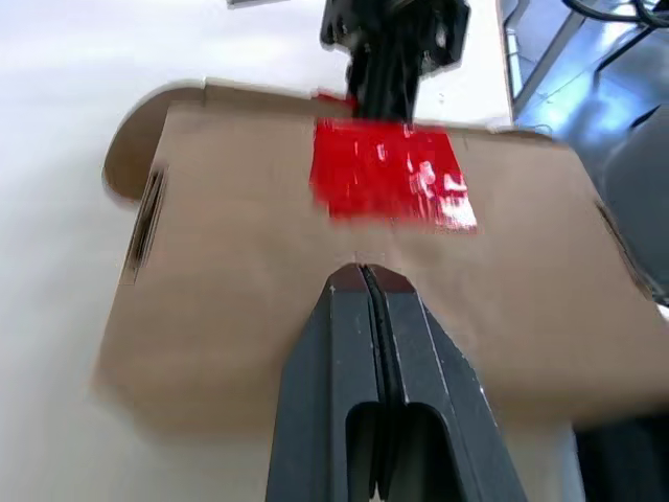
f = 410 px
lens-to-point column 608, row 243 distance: 135 millimeters
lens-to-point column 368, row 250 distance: 119 millimeters
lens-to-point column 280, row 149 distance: 139 millimeters
